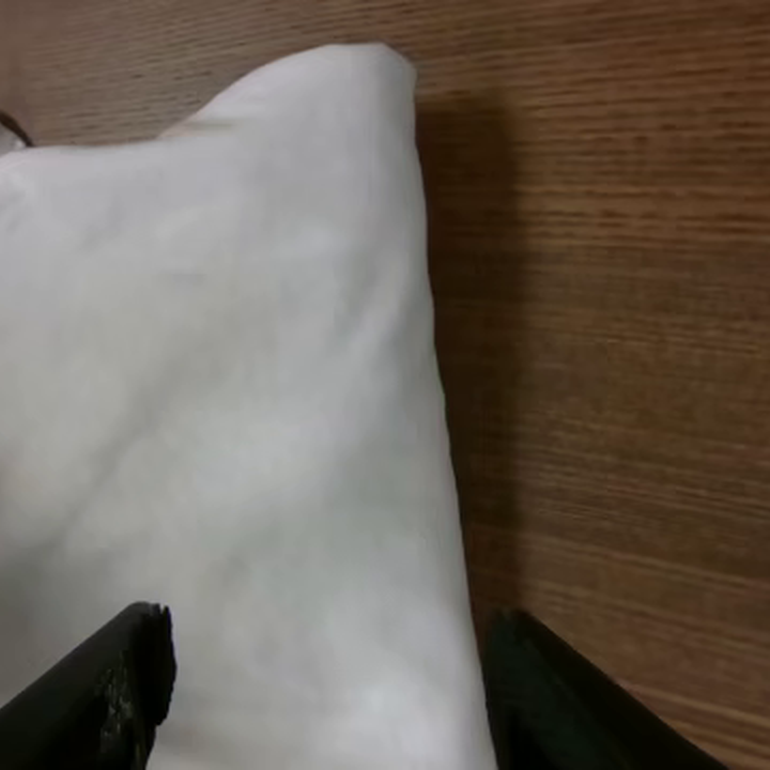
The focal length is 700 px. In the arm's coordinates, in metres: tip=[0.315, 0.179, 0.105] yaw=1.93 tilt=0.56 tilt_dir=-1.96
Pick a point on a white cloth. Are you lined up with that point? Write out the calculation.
White cloth: at (142, 394)
Going straight down, the gripper lands at: (466, 511)
Error right in the image ≈ -0.099 m
Error up in the image ≈ 0.024 m
Image right, in the arm's axes = (cos(yaw), sin(yaw)) = (cos(1.93), sin(1.93)) = (-0.352, 0.936)
Image up, in the arm's axes = (-sin(yaw), cos(yaw)) = (-0.936, -0.352)
Move = error right × image right + error up × image up = -0.099 × (-0.352, 0.936) + 0.024 × (-0.936, -0.352) = (0.012, -0.101) m
Goal = tip + move = (0.315, 0.179) + (0.012, -0.101) = (0.327, 0.078) m
Distance to move = √(0.012² + (-0.101)²) = 0.102 m
Lined up (within 0.02 m)? 0.102 ≥ 0.02, so no
